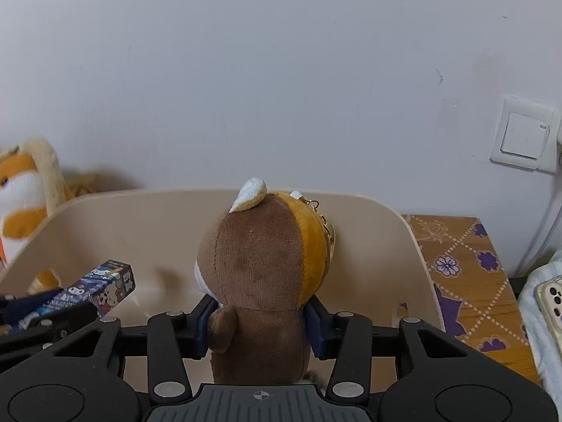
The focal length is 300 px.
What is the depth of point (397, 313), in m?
0.155
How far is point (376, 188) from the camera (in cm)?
34.7
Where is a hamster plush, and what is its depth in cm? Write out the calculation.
Pixel: (263, 258)
Opposite edges: (194, 271), (310, 296)
Size in pixels = √((310 − 194)² + (296 − 271)²) = 119 px
True size ≈ 4.9 cm
Depth = focal length × true size / size in pixels = 300 × 4.9 / 119 = 12.4 cm
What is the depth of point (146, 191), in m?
0.218
